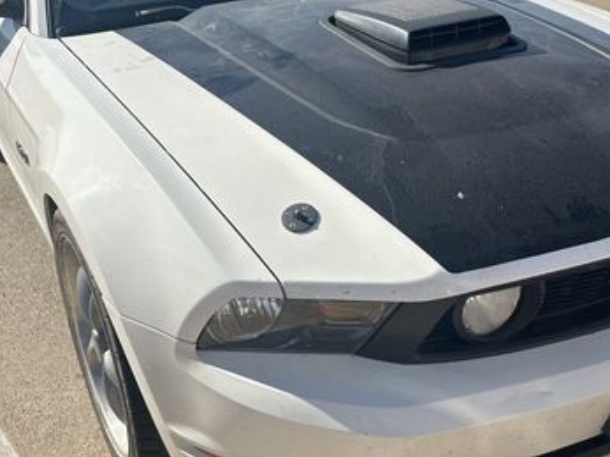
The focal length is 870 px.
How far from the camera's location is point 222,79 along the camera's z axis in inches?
94.6

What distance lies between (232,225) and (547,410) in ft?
2.51

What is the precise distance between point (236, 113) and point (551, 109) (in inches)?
32.0

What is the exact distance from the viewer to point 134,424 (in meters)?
2.18

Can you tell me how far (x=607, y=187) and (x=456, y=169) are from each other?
35cm

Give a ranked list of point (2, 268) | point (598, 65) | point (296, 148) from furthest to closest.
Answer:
point (2, 268), point (598, 65), point (296, 148)

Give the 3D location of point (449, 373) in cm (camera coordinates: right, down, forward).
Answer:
(30, 30, 178)

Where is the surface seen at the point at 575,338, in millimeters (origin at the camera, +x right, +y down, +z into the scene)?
(597, 242, 1877)

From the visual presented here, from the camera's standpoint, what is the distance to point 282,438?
1.77 m

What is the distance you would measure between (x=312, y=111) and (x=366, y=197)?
0.40 metres

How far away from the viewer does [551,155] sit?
202 cm

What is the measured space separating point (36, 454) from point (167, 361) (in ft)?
3.19

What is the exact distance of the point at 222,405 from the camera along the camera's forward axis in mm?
1802

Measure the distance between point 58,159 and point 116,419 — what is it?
74cm

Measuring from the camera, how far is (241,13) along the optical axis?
286 cm

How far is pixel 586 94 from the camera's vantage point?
230 centimetres

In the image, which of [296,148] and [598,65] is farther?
[598,65]

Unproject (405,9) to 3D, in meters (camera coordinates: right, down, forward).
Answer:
(0.31, -0.67, 2.63)

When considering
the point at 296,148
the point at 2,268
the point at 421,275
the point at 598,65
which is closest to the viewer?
the point at 421,275

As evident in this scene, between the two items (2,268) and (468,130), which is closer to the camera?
(468,130)

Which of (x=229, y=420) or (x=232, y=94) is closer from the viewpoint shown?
(x=229, y=420)

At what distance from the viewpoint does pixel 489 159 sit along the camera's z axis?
6.57 feet

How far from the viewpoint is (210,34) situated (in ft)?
8.92
